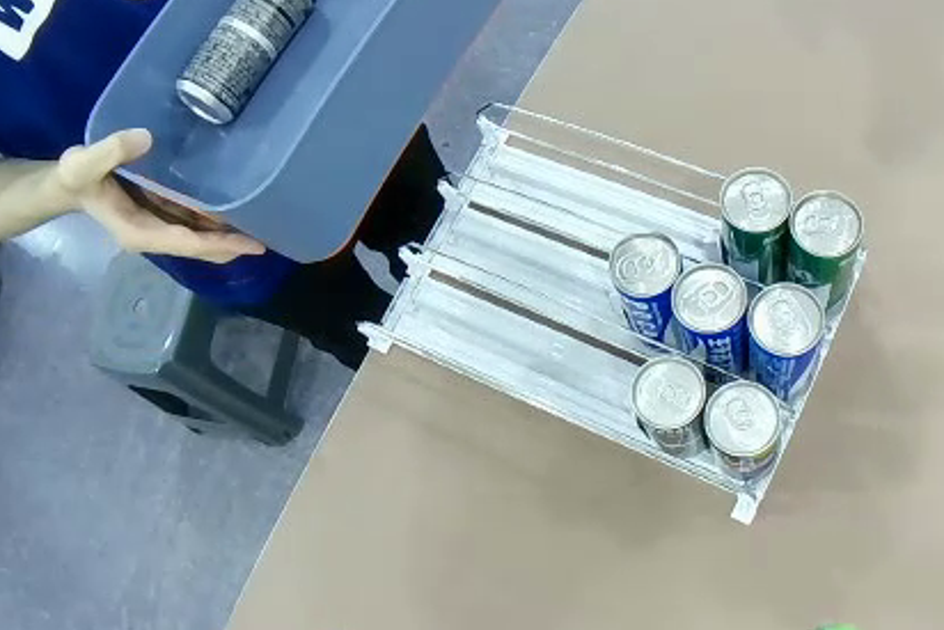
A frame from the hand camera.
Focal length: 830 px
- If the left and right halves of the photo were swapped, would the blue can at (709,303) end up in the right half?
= no
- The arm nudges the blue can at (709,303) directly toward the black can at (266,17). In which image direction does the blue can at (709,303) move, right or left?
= left
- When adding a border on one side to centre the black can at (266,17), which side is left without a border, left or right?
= right
